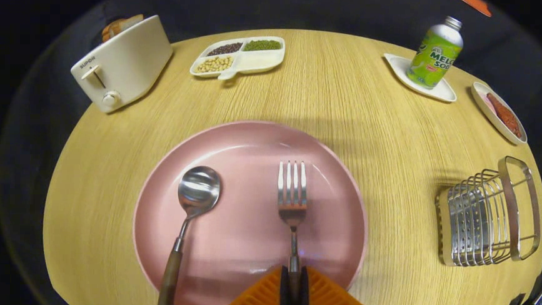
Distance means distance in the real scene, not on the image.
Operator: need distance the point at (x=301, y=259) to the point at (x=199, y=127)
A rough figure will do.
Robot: Around 0.20 m, point to point.
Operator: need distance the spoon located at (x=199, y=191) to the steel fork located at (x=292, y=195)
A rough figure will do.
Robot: Around 0.09 m, point to point.
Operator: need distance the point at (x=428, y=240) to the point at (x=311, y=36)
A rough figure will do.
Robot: Around 0.50 m, point to point.
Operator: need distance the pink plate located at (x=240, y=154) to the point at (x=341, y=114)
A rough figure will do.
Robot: Around 0.13 m, point to point.
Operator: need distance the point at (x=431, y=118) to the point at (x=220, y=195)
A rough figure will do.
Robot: Around 0.31 m, point to point.
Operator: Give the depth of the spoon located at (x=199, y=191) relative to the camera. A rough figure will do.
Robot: The spoon located at (x=199, y=191) sits about 0.18 m away.
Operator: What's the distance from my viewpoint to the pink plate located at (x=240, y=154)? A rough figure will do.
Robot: Maybe 0.21 m.
